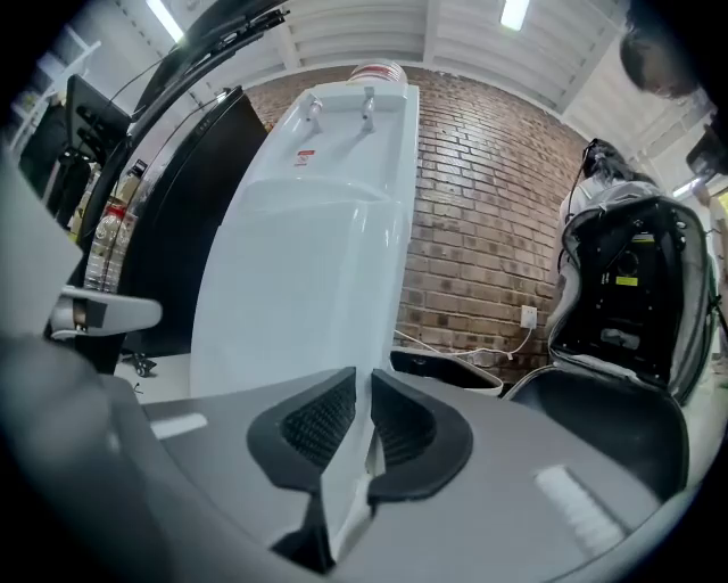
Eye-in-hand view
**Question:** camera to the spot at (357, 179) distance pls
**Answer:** 24.3 cm

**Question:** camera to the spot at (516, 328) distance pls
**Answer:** 52.3 cm

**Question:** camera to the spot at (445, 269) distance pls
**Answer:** 58.0 cm

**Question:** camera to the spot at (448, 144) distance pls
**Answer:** 66.0 cm

